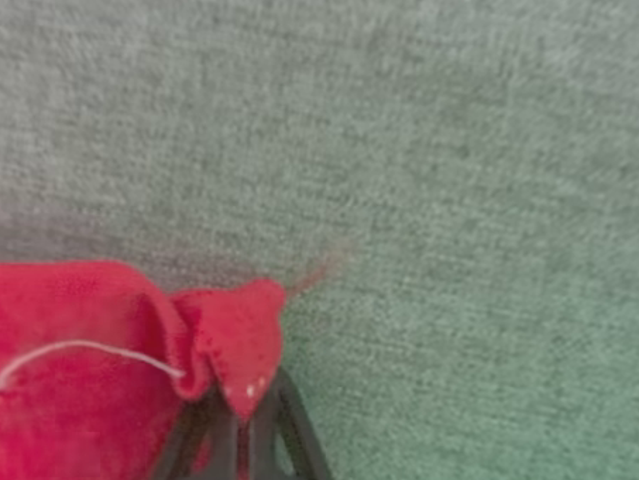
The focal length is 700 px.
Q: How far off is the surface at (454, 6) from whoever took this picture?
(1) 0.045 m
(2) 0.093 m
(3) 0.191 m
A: 2
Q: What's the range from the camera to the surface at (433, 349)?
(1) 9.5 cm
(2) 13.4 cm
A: 1
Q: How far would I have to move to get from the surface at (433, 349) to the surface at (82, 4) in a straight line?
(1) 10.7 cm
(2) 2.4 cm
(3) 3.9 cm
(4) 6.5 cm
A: 4
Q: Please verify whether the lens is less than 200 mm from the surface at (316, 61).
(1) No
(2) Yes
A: 2
